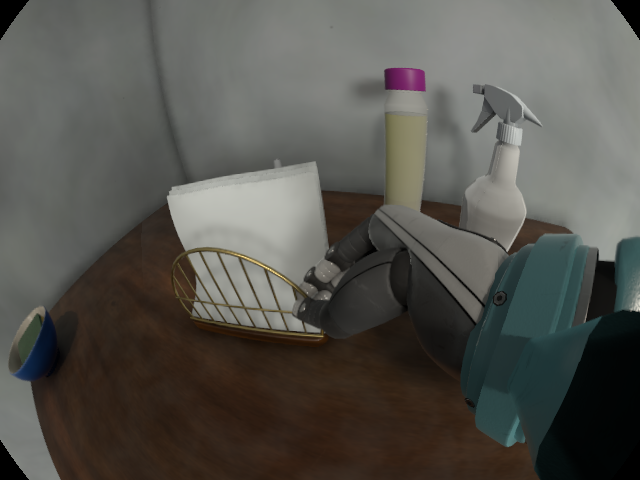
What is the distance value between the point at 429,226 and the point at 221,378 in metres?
0.220

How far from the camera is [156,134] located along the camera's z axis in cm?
49.6

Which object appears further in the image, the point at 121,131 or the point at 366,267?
the point at 121,131

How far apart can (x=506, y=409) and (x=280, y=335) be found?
19.8 cm

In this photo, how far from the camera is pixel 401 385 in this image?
160 mm

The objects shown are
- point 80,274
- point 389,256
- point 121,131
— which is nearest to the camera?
point 389,256

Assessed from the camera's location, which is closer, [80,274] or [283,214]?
[283,214]

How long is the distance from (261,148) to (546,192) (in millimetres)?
623

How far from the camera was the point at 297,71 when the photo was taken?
345 mm

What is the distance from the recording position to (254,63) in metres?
0.356

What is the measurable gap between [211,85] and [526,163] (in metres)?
0.692

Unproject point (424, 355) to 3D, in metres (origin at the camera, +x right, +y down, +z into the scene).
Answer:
(0.098, 0.108, 0.179)

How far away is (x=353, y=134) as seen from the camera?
390 millimetres

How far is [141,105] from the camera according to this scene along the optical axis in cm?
41.7

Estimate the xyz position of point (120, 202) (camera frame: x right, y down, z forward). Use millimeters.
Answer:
(-535, -101, 438)

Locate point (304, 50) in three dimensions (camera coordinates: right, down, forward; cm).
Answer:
(-2.8, -34.7, 31.4)

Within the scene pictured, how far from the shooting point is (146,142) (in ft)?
1.551

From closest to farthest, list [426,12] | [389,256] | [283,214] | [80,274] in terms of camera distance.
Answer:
[389,256], [283,214], [426,12], [80,274]

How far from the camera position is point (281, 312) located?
0.178 m

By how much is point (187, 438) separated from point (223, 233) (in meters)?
0.203

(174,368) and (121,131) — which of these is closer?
(174,368)

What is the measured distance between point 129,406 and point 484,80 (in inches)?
25.81

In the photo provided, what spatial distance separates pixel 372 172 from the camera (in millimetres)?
423
